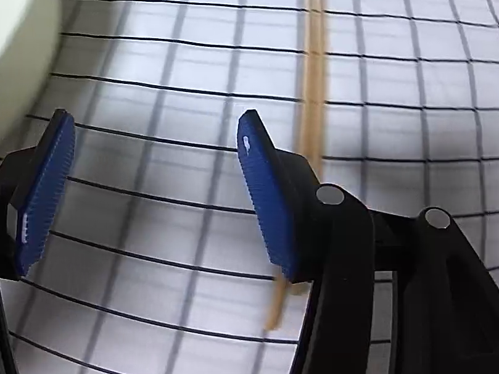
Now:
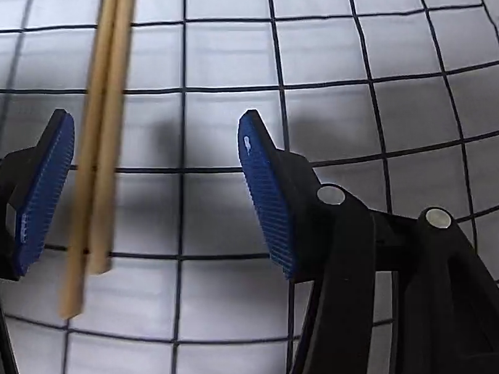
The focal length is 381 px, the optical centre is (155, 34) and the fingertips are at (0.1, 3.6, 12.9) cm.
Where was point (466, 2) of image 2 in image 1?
out of view
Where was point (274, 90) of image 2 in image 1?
[421, 163]
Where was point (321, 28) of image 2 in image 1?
[453, 117]
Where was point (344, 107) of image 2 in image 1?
[464, 178]
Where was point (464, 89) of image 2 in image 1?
out of view
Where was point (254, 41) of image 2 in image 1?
[410, 124]
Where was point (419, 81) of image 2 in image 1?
out of view
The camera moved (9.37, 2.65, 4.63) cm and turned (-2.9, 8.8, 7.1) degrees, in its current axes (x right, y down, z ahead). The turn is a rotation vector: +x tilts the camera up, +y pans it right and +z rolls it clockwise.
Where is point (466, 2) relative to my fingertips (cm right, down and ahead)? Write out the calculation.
In image 1: out of view, so can't triangulate
Depth by eye: about 17.3 cm
Right of the camera: about 18.8 cm
Down from the camera: about -1.9 cm
Offset = (right, down, depth) - fingertips = (18.8, -1.9, 17.3) - (0.1, 3.6, 12.9) = (18.7, -5.5, 4.4) cm
Between the fingers? no
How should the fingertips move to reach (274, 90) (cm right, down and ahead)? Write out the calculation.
In image 1: (421, 163)
Lens distortion: too large to triangulate
Depth by eye: about 17.5 cm
Right of the camera: about 5.7 cm
Down from the camera: about 2.7 cm
Offset = (right, down, depth) - fingertips = (5.7, 2.7, 17.5) - (0.1, 3.6, 12.9) = (5.6, -0.9, 4.6) cm
Between the fingers? no
